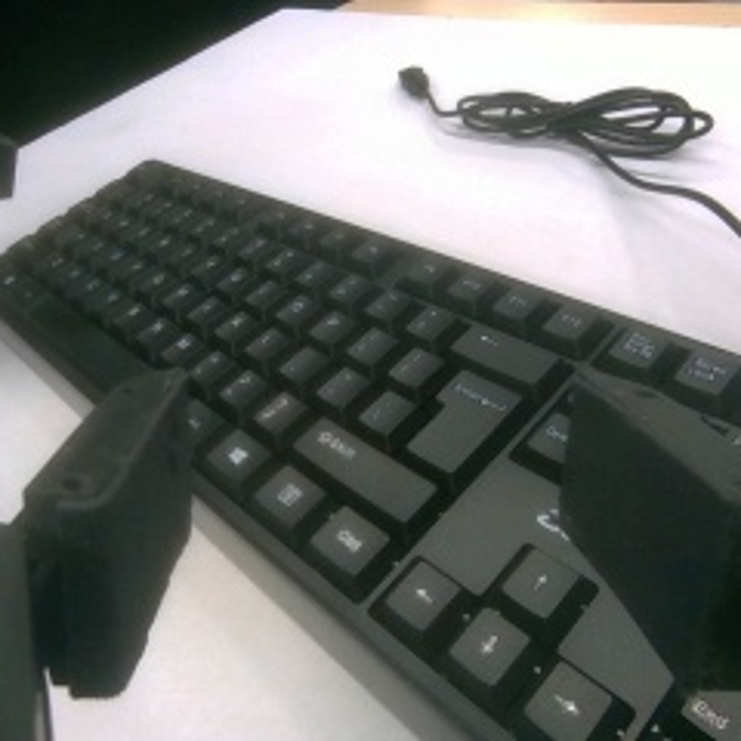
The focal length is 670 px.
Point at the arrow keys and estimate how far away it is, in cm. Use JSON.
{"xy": [498, 615], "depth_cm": 15.1}
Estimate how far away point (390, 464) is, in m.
0.187
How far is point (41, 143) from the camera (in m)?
0.518
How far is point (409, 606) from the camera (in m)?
0.157
